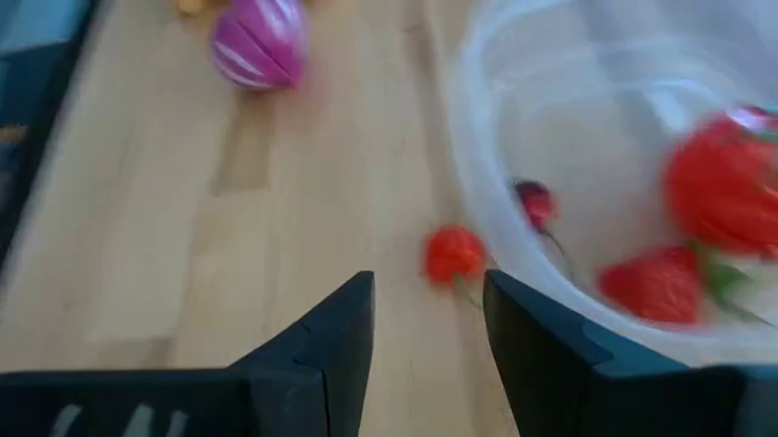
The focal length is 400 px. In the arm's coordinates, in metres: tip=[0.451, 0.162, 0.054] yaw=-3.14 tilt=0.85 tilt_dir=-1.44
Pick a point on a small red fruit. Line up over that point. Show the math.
Small red fruit: at (454, 254)
Going straight down, the gripper lands at: (441, 332)
Error right in the image ~ 0.007 m
Error up in the image ~ 0.028 m
Image right, in the arm's axes = (cos(yaw), sin(yaw)) = (cos(-3.14), sin(-3.14)) = (-1.000, -0.002)
Image up, in the arm's axes = (-sin(yaw), cos(yaw)) = (0.002, -1.000)
Move = error right * image right + error up * image up = 0.007 * (-1.000, -0.002) + 0.028 * (0.002, -1.000) = (-0.007, -0.028) m
Goal = tip + move = (0.451, 0.162) + (-0.007, -0.028) = (0.444, 0.134) m
Length of the move = sqrt((-0.007)**2 + (-0.028)**2) = 0.029 m
Lined up to begin with (within 0.02 m)? 0.029 >= 0.02, so no
